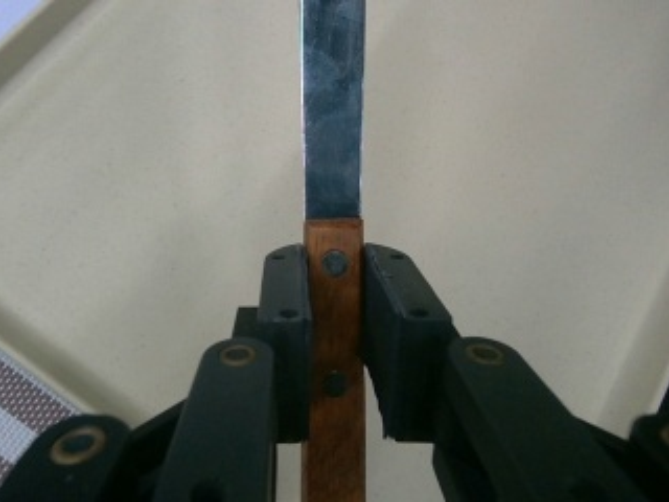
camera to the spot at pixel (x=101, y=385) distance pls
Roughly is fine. about 14 centimetres
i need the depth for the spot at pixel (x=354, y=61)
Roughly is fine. about 9 centimetres
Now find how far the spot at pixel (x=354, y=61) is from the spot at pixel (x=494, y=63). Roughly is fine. about 14 centimetres
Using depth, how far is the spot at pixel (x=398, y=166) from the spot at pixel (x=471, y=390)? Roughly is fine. about 14 centimetres
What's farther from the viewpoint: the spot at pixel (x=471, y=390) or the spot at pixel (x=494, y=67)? the spot at pixel (x=494, y=67)
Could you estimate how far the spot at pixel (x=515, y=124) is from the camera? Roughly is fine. about 20 centimetres
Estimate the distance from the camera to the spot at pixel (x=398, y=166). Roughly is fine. about 19 centimetres
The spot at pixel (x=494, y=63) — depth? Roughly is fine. about 21 centimetres
